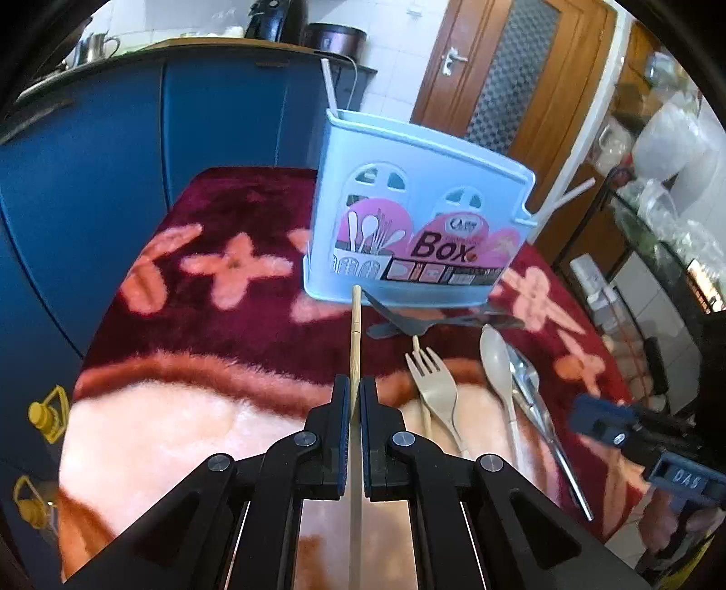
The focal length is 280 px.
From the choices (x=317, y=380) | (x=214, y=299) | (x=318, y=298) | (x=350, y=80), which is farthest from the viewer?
(x=350, y=80)

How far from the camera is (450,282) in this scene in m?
0.23

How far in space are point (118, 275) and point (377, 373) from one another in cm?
62.9

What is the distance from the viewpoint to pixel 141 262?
8.14 inches

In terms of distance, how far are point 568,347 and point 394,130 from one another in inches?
11.24

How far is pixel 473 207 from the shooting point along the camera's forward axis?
17.5cm

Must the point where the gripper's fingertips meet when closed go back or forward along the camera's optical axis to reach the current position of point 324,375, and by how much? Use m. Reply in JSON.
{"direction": "forward", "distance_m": 0.044}

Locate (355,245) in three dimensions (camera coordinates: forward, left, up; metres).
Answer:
(0.193, 0.002, 0.046)

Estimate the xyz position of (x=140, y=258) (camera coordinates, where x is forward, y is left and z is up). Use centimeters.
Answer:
(20.9, 21.1, 5.2)

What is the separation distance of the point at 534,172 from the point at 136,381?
1.70m

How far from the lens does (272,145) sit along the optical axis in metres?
0.80

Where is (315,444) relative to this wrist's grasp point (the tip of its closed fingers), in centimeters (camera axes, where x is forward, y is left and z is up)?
(-5.5, 1.2, -0.5)

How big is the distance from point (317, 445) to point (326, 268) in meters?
0.15

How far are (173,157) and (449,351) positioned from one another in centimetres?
66.5

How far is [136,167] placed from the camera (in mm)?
379

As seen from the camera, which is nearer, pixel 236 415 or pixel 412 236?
pixel 236 415

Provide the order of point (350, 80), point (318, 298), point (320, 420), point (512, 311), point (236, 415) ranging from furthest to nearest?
point (350, 80), point (512, 311), point (318, 298), point (236, 415), point (320, 420)

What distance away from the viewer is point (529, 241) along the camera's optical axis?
54.16 inches

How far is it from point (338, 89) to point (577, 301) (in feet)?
3.93

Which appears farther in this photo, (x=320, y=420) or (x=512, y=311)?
(x=512, y=311)

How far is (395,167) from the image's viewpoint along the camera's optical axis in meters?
0.15

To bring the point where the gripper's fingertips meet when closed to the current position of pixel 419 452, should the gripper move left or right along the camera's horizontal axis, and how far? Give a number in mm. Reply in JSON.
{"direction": "right", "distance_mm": 18}

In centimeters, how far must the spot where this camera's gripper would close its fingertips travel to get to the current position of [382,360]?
6.5

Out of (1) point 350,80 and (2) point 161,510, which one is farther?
(1) point 350,80

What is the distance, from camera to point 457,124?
115.9 centimetres

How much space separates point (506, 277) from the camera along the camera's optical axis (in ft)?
1.06

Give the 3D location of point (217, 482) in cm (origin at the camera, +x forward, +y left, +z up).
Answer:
(5.8, 3.7, -4.6)
